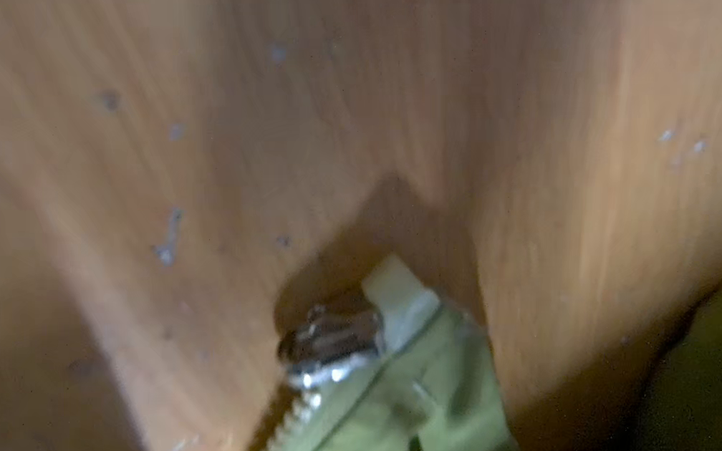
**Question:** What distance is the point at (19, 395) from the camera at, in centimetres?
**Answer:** Around 6.5 centimetres.

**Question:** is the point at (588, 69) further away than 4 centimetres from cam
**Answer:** Yes

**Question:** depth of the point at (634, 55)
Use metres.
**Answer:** The camera is 0.109 metres from the point at (634, 55).

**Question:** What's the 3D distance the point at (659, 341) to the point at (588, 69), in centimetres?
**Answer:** approx 12.9 centimetres

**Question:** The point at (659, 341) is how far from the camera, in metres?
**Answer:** Close to 0.190 metres.

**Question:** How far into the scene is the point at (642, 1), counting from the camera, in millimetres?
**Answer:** I'd say 103 millimetres.

